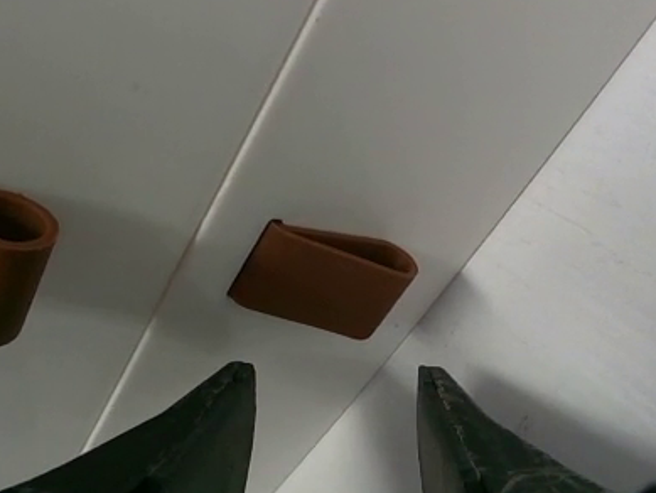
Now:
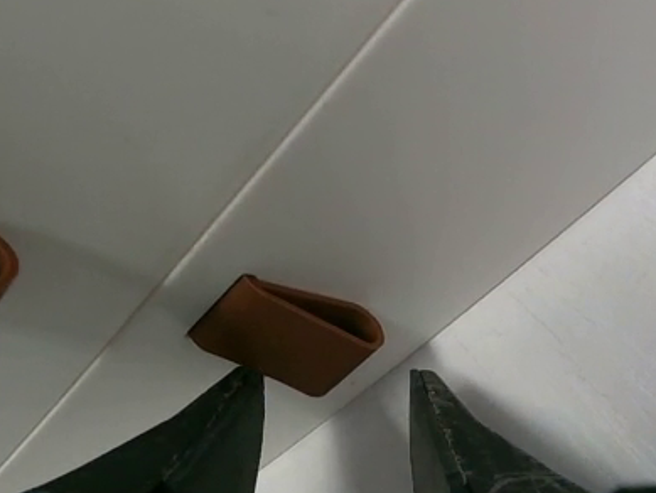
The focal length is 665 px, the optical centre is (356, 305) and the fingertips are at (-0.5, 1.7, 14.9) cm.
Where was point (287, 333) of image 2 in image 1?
[323, 273]
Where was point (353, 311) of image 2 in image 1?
[382, 246]
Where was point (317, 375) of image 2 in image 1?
[360, 316]
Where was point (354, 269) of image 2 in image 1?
[374, 200]
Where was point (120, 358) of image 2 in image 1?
[169, 324]
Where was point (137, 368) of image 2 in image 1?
[186, 334]
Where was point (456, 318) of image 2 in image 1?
[485, 238]
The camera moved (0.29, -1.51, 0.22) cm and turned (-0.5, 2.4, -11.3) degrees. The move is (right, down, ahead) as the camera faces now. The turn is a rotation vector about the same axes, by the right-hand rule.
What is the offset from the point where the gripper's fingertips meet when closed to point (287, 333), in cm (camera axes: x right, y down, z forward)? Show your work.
Same point in image 1: (323, 273)
Lens distortion: small
Without the rotation = (323, 273) rotated by (0.5, -2.4, 11.3) degrees = (303, 259)
Disparity in y = 259 − 333 = -74 px
Pixels from centre = 259 − 305 = -46 px
Depth = (focal length × move down − pixels from centre × move ahead) ÷ disparity = (665 × (-1.51) − (-46) × 0.22) ÷ (-74) = (-1004.15 − (-10.12)) ÷ (-74) = -994.03 ÷ (-74) = 13.4 cm
Right of the camera = (x − centre x) × depth ÷ focal length = (287 − 356) × 13.4 ÷ 665 = -1.4 cm
Down from the camera = (y − centre y) × depth ÷ focal length = (333 − 305) × 13.4 ÷ 665 = 0.6 cm
Offset = (right, down, depth) − fingertips = (-1.4, 0.6, 13.4) − (-0.5, 1.7, 14.9) = (-0.9, -1.1, -1.5) cm
Between the fingers? no
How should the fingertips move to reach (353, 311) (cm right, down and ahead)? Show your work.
Same point in image 1: (382, 246)
Lens distortion: small
Without the rotation = (382, 246) rotated by (0.5, -2.4, 11.3) degrees = (366, 244)
Disparity in y = 244 − 311 = -67 px
Pixels from centre = 244 − 305 = -61 px
Depth = (focal length × move down − pixels from centre × move ahead) ÷ disparity = (665 × (-1.51) − (-61) × 0.22) ÷ (-67) = (-1004.15 − (-13.42)) ÷ (-67) = -990.73 ÷ (-67) = 14.8 cm
Right of the camera = (x − centre x) × depth ÷ focal length = (353 − 356) × 14.8 ÷ 665 = -0.1 cm
Down from the camera = (y − centre y) × depth ÷ focal length = (311 − 305) × 14.8 ÷ 665 = 0.1 cm
Offset = (right, down, depth) − fingertips = (-0.1, 0.1, 14.8) − (-0.5, 1.7, 14.9) = (0.4, -1.6, -0.1) cm
Between the fingers? maybe
